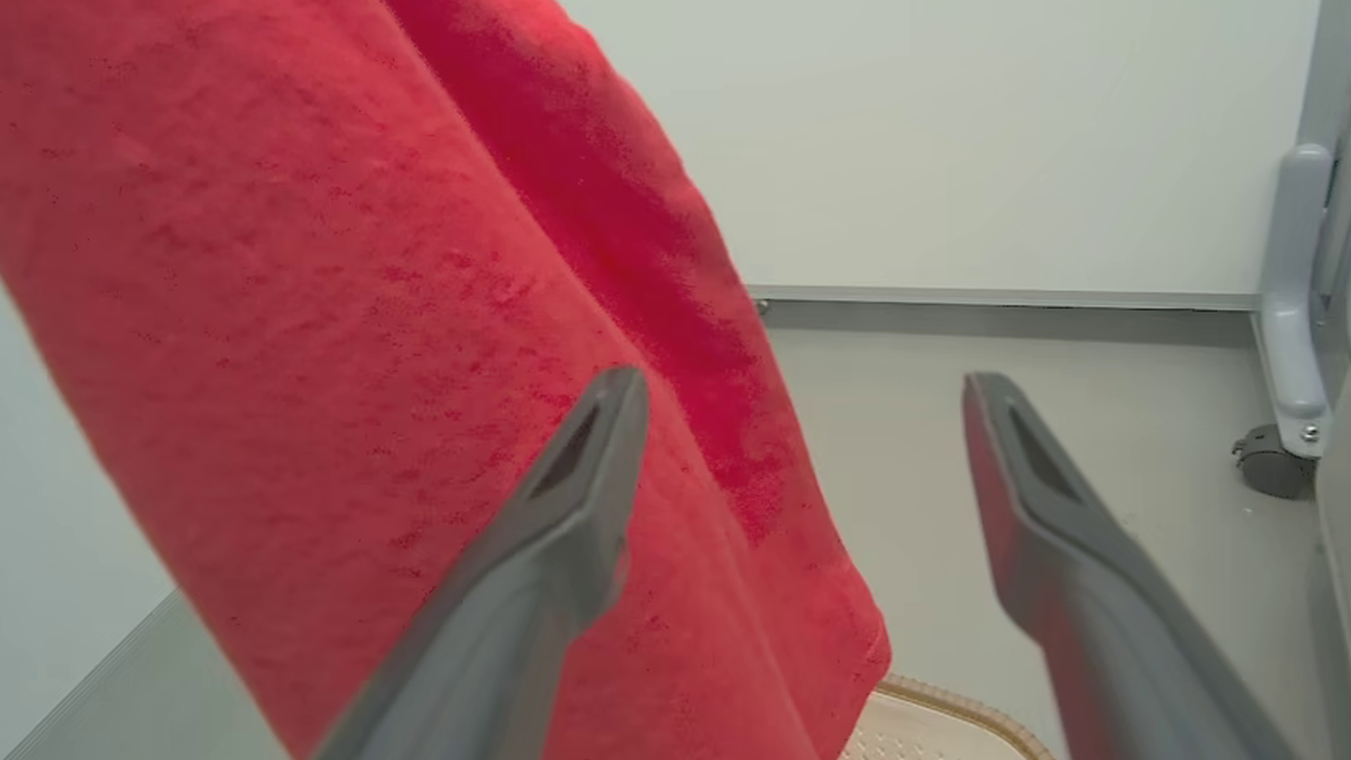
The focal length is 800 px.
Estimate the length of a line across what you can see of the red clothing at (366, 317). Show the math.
Physical span ≈ 10.3 cm
Edge pixels: (101, 459), (673, 154)
Span in the image = √((673 - 101)² + (459 - 154)²) = 648 px
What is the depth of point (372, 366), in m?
0.11
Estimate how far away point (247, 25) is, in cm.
10.4
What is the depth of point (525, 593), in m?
0.08
